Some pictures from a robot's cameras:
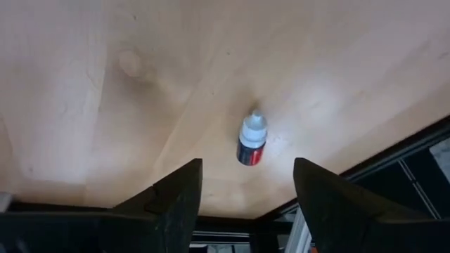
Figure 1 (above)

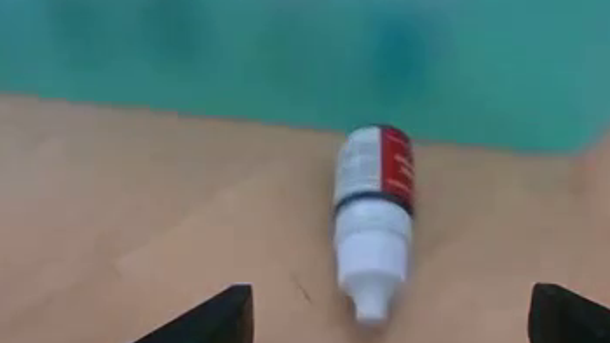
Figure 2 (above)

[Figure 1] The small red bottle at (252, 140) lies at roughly 14.8 cm from the camera.
